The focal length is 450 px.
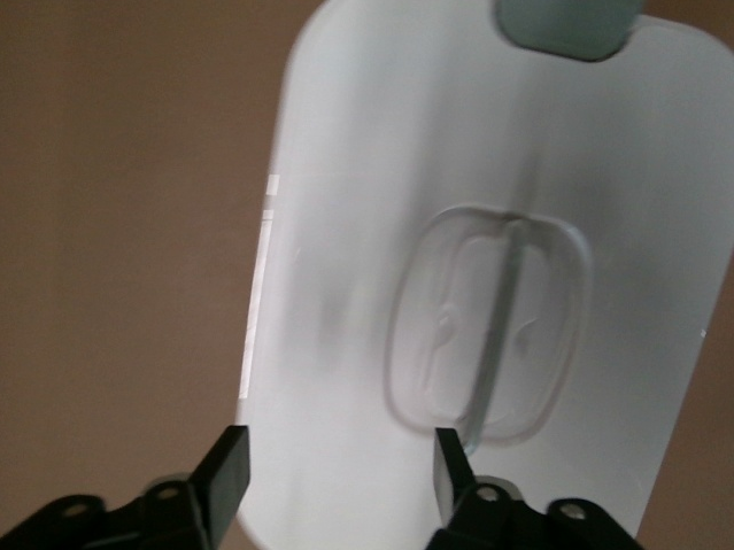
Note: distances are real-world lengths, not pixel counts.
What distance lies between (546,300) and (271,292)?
0.138m

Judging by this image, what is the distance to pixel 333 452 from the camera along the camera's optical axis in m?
0.238

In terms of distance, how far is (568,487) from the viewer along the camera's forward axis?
0.248m

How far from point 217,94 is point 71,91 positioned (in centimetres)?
8.6

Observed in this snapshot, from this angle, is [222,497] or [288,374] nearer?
[222,497]

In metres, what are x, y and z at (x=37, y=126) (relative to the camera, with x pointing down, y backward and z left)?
(-0.088, -0.263, 0.195)

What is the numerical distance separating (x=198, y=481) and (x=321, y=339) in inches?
4.34

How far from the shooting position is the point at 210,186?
269mm

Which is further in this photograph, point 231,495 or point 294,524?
point 294,524

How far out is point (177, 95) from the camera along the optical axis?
25.7cm

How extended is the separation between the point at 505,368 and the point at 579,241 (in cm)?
7.4

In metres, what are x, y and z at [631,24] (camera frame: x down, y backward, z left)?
(-0.109, -0.192, -0.115)

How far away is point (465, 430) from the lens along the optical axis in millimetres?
239

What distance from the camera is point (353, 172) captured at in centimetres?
20.9

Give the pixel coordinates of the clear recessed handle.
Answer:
[486, 326]

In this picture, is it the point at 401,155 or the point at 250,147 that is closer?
the point at 401,155

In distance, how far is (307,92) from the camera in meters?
0.201

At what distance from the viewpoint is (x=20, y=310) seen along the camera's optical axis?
29.2cm

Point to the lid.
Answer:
(378,171)
